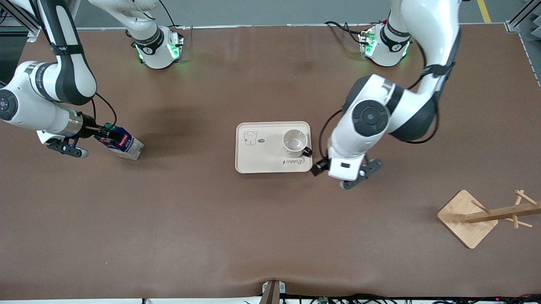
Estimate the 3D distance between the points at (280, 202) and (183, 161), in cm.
42.1
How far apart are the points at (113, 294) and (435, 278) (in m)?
1.11
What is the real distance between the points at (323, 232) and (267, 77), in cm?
69.7
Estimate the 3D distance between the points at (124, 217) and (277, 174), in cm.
59.9
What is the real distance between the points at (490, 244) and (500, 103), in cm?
61.1
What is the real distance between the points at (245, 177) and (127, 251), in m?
0.50
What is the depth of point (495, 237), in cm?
99.5
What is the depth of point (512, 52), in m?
1.29
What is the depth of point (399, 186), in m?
1.07
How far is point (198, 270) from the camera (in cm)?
97.9
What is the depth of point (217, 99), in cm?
122.7
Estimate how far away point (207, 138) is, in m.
1.16
